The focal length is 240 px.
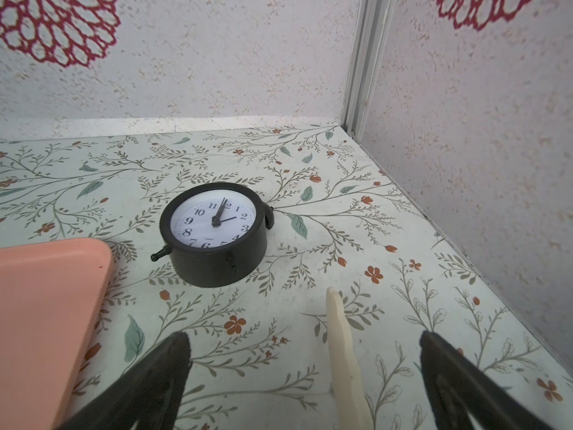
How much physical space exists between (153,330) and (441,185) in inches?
14.32

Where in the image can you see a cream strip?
(340, 346)

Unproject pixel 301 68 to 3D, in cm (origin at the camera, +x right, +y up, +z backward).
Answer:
(2.9, 25.4, -43.9)

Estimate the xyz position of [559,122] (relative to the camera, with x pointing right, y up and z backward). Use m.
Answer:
(0.245, 0.078, -0.192)

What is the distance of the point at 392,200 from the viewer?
0.30 metres

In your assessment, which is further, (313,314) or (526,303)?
(526,303)

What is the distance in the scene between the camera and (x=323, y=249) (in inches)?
9.47

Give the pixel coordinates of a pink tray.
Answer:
(20, 316)

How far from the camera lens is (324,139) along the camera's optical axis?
16.28 inches

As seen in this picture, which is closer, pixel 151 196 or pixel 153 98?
pixel 151 196

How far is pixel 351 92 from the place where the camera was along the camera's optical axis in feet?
1.52

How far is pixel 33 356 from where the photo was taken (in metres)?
0.17

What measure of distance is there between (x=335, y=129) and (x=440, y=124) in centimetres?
18.2

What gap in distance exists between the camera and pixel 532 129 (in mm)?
212

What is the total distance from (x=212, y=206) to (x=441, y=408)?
0.21m

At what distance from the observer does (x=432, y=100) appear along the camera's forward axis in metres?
0.32

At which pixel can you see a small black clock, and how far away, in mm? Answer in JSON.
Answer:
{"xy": [213, 230], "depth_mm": 217}

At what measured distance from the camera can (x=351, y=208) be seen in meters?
0.29

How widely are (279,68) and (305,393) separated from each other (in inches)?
17.72

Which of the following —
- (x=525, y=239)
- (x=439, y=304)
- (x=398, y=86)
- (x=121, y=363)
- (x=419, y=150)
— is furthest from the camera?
(x=398, y=86)
